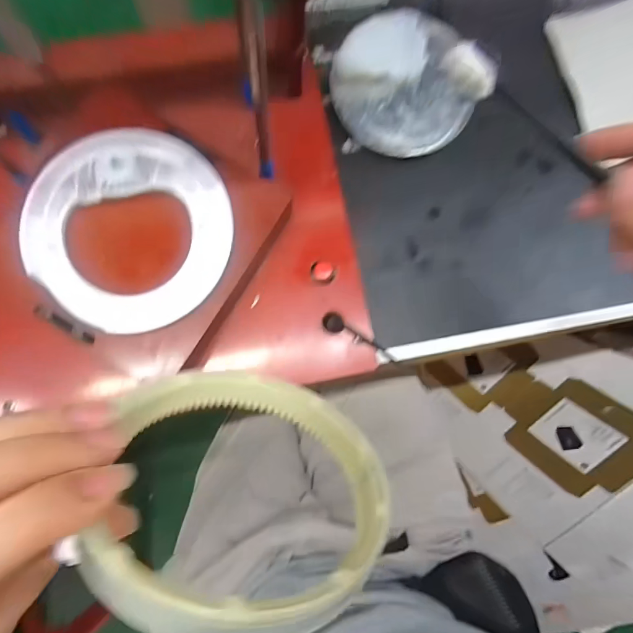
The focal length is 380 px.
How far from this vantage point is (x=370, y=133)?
0.37 meters

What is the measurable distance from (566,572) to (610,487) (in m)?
0.17

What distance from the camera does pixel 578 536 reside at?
612mm

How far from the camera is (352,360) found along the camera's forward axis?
285 millimetres

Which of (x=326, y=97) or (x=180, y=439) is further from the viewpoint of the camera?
(x=180, y=439)

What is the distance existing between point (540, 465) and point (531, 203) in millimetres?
611

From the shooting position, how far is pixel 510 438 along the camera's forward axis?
2.644ft

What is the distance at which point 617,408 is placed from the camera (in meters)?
0.72

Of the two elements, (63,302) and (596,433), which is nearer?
(63,302)

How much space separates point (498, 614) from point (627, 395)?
0.62 metres

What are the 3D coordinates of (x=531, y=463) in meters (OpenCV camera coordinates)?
(0.435, 0.302, 0.753)

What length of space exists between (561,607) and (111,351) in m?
0.72

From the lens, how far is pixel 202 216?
258mm

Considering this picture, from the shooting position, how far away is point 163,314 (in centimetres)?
24.8

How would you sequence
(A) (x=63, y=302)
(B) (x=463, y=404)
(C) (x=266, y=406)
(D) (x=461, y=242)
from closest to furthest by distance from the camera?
(C) (x=266, y=406) < (A) (x=63, y=302) < (D) (x=461, y=242) < (B) (x=463, y=404)

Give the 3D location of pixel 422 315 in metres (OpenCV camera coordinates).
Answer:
(0.093, 0.001, 0.341)

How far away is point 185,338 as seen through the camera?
248 mm

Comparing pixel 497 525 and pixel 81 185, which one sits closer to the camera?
pixel 81 185

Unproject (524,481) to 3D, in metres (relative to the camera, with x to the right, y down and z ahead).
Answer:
(0.410, 0.332, 0.731)

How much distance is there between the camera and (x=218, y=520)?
392mm

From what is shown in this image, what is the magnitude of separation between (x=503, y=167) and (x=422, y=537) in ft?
1.25

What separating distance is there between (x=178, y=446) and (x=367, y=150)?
37.76 inches

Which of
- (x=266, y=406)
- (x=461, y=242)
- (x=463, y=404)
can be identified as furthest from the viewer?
(x=463, y=404)
